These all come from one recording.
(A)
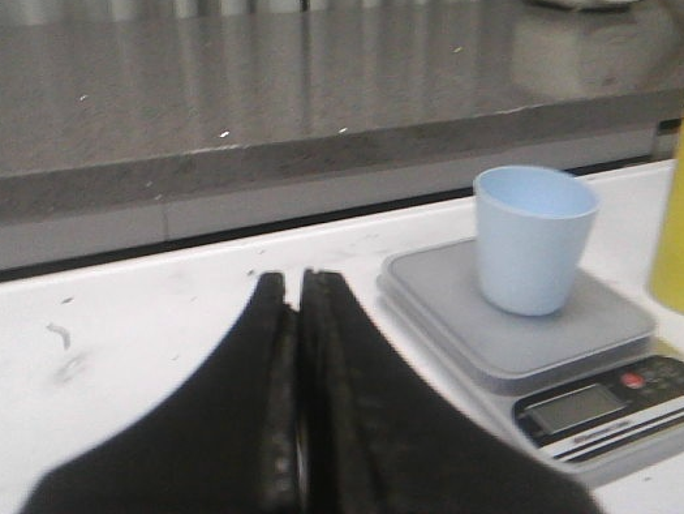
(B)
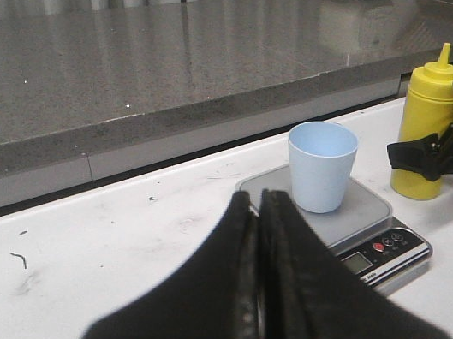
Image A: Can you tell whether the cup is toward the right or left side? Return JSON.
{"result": "right"}
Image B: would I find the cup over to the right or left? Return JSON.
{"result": "right"}
